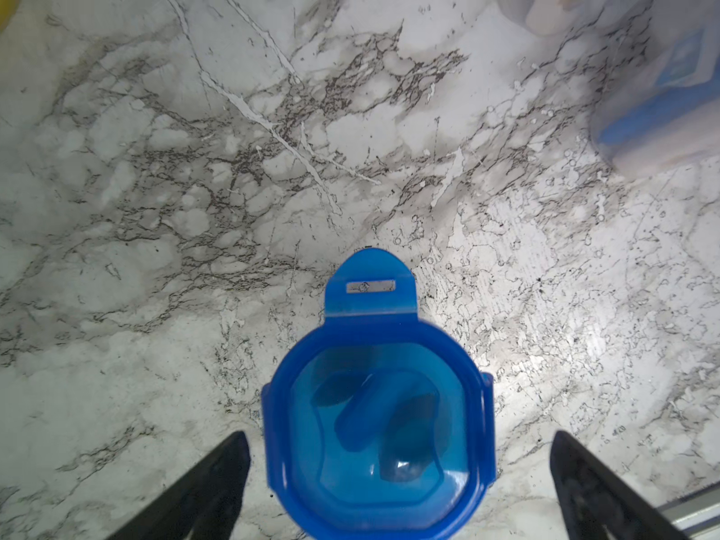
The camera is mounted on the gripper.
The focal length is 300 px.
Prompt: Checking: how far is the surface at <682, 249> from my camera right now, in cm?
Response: 20.9

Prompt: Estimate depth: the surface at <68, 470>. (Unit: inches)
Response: 11.3

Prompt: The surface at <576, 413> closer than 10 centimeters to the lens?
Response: No

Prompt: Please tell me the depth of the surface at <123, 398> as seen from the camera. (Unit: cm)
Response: 27.8

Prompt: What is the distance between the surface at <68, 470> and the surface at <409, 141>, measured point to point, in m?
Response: 0.390

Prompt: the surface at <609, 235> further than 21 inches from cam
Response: No

